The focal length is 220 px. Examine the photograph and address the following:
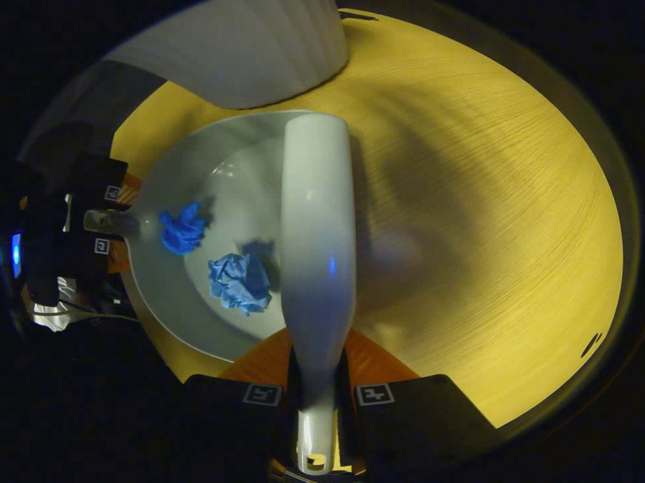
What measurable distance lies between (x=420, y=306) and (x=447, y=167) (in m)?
0.104

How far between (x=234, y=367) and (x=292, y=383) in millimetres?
29

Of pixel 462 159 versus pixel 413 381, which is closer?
pixel 413 381

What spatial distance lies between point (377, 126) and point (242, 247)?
0.454 feet

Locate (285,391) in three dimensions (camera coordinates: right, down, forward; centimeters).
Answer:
(-1.4, 6.9, 6.7)

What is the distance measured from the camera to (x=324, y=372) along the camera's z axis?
0.085 metres

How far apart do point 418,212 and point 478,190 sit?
0.163 feet

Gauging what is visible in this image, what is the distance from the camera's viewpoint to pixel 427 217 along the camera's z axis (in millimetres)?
120

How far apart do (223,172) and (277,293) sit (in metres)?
0.117

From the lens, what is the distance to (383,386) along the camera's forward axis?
64 mm

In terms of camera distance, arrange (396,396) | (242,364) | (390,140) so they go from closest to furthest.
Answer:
(396,396), (242,364), (390,140)

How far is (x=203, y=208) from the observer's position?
159mm

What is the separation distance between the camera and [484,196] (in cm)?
11.2

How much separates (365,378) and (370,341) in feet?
0.109

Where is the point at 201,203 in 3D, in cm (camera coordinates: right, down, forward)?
(-10.2, -3.7, 15.9)

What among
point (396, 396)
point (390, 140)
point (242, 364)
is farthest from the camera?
point (390, 140)

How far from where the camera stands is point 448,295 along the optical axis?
0.121 metres

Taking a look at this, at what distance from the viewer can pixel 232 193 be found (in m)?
0.152

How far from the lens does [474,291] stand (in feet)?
0.383

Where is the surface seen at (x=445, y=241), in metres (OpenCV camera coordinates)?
(0.077, 0.000, 0.119)

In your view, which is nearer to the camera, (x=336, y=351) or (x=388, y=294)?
(x=336, y=351)

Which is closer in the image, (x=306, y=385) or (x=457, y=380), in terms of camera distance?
(x=306, y=385)

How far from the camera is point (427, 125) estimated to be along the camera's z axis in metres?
0.113
